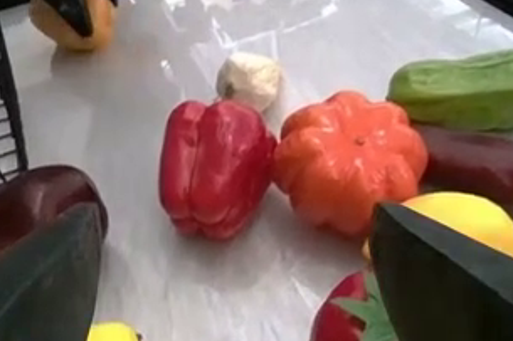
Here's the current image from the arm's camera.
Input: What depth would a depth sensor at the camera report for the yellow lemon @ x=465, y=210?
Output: Its depth is about 26.1 cm.
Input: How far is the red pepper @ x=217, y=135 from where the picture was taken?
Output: Roughly 31.5 cm from the viewpoint.
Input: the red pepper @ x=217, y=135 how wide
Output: Maybe 6.4 cm.
